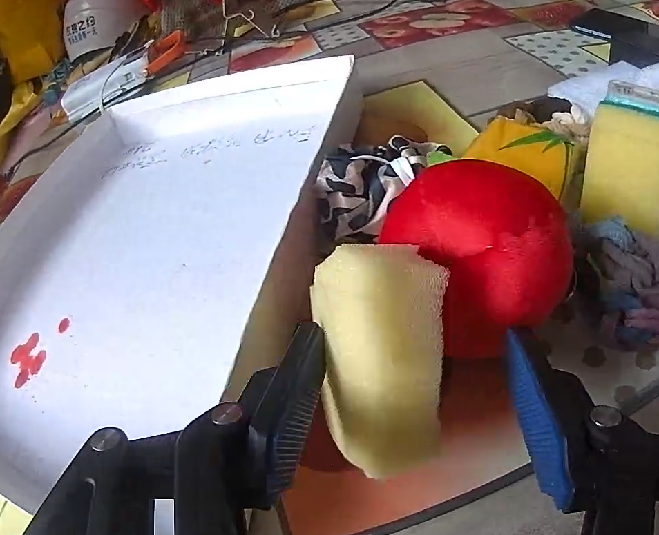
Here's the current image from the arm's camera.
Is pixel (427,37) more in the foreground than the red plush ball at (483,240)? No.
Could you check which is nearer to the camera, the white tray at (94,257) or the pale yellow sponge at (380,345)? The pale yellow sponge, I think.
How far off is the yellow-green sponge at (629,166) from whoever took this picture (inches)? Approximately 5.5 inches.
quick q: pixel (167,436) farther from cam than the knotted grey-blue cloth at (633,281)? No.
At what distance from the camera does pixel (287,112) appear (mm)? 307 millimeters from the camera.
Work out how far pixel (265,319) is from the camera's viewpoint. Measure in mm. I'd estimate 144 millimeters.
